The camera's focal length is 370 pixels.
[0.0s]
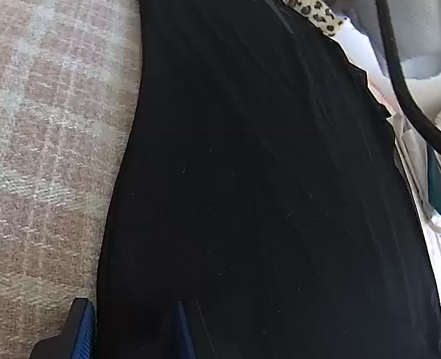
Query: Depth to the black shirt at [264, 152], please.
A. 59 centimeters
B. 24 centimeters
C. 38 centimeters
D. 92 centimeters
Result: B. 24 centimeters
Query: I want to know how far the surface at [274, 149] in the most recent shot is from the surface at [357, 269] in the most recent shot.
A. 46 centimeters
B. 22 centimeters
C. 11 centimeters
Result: C. 11 centimeters
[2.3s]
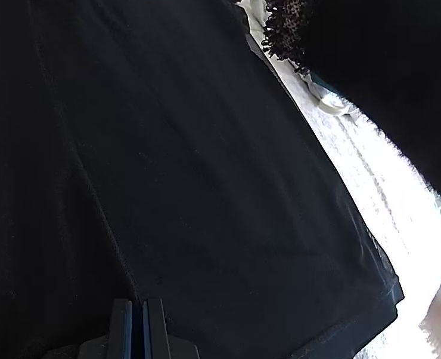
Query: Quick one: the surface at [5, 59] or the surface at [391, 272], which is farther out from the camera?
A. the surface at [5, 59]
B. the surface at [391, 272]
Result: B. the surface at [391, 272]
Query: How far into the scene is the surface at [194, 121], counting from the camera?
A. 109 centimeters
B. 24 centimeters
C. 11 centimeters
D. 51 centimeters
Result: B. 24 centimeters
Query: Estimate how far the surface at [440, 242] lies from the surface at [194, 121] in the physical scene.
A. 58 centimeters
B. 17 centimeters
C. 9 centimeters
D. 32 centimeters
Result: A. 58 centimeters
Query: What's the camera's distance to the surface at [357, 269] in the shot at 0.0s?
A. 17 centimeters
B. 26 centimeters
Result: B. 26 centimeters
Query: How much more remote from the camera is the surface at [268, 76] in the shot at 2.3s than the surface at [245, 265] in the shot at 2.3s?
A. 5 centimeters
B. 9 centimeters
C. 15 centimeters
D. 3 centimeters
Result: C. 15 centimeters
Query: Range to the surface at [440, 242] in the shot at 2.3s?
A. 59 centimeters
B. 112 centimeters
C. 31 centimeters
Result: A. 59 centimeters
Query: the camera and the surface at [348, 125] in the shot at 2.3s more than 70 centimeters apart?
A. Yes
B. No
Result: B. No
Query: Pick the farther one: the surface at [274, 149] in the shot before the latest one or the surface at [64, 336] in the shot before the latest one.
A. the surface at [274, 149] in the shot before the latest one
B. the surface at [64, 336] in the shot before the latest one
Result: A. the surface at [274, 149] in the shot before the latest one
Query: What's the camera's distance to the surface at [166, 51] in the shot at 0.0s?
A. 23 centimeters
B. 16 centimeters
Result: A. 23 centimeters
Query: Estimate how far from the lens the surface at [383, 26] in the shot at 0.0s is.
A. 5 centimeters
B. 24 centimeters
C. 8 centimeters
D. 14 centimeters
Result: D. 14 centimeters
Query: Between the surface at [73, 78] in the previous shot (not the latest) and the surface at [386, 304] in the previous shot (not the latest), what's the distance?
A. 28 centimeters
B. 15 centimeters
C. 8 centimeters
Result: A. 28 centimeters
